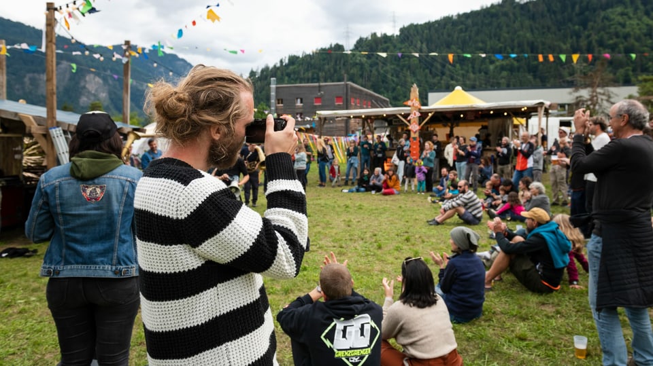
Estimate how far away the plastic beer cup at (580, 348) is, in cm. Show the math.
Endpoints: (580, 335), (580, 359)
True span ≈ 19.7 cm
Apparent span = 359 − 335 = 24 px
Focal length ≈ 400 px
Distance from the camera = focal length × true span ÷ apparent span = 400 × 19.7 ÷ 24 = 328.3 cm
